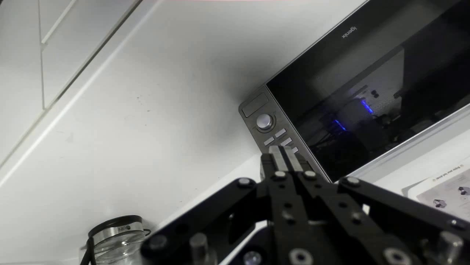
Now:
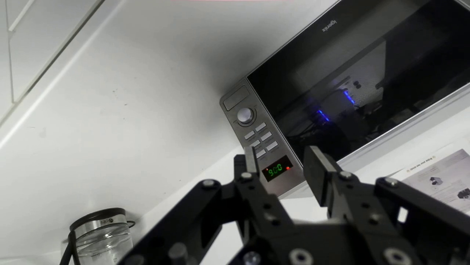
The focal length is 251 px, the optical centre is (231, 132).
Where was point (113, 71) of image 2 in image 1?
[138, 78]
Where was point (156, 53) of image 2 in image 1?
[180, 61]
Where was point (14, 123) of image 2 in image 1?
[44, 128]
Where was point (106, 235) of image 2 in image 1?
[123, 243]
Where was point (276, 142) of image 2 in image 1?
[296, 148]
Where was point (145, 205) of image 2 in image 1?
[161, 214]
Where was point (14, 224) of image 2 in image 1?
[37, 229]
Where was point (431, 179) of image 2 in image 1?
[460, 189]
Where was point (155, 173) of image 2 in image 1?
[172, 180]
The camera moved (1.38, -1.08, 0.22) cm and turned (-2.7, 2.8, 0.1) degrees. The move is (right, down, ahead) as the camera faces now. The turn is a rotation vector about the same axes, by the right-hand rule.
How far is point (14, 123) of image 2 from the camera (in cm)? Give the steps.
Same point in image 1: (44, 128)
Lens distortion: small
Without the rotation = (44, 128) rotated by (2.7, -2.8, -0.1) degrees = (24, 116)
Shift in x = 24 - 14 = 10 px
Pixels from centre = 24 - 231 = -207 px
Depth = (focal length * move right - pixels from centre * move ahead) / shift = (251 * 1.38 - (-207) * 0.22) / 10 = (346.38 - (-45.54)) / 10 = 391.92 / 10 = 39.2 cm
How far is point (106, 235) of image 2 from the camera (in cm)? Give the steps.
Same point in image 1: (123, 243)
Lens distortion: small
Without the rotation = (123, 243) rotated by (2.7, -2.8, -0.1) degrees = (111, 232)
Shift in x = 111 - 106 = 5 px, too small to triangulate
Estimated depth ~ 79.3 cm
